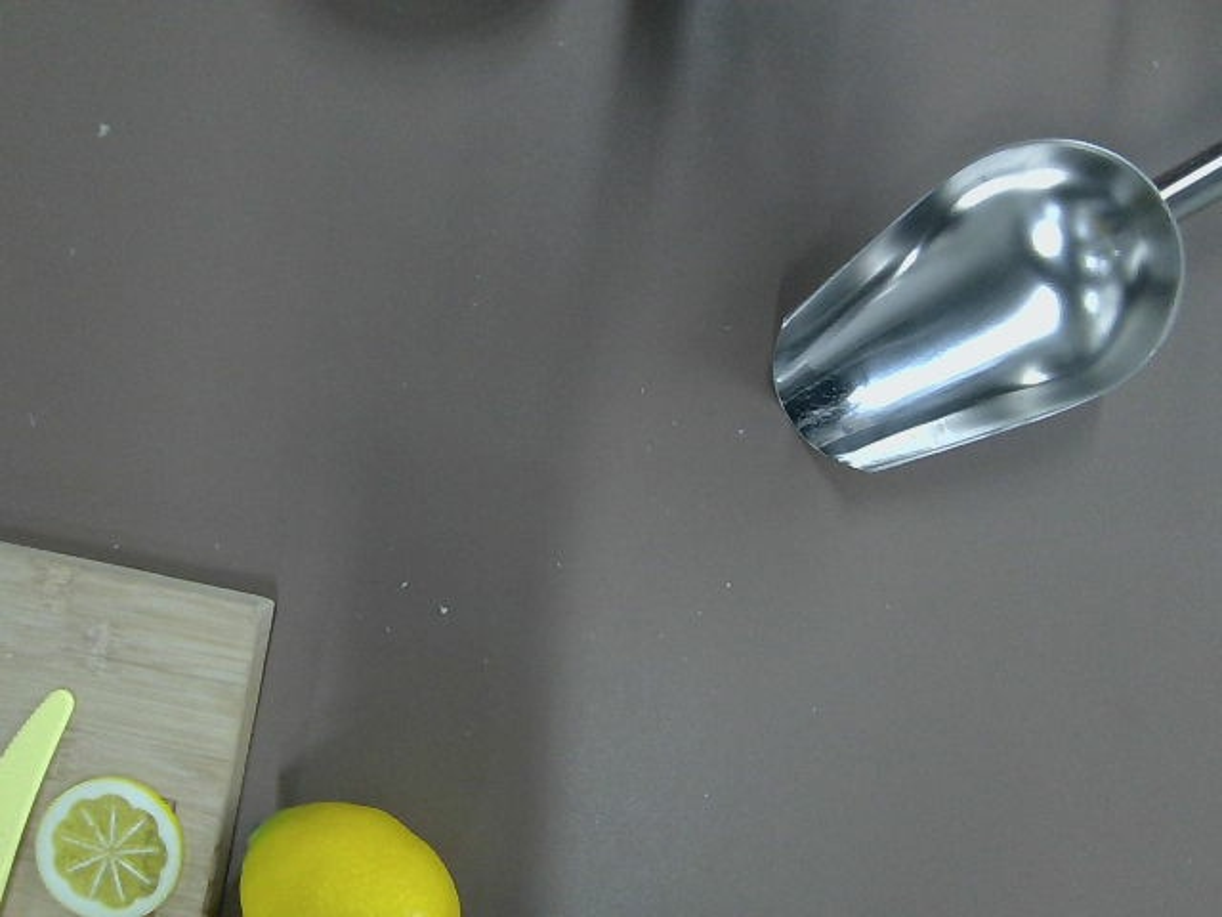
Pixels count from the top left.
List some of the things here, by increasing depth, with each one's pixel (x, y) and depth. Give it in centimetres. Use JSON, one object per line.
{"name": "yellow lemon", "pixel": [312, 858], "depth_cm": 32.0}
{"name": "metal scoop", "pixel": [1039, 277], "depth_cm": 32.8}
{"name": "lemon slice", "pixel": [107, 847], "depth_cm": 35.1}
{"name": "yellow-green knife", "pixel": [23, 765], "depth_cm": 35.4}
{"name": "wooden cutting board", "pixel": [163, 675], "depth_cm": 35.5}

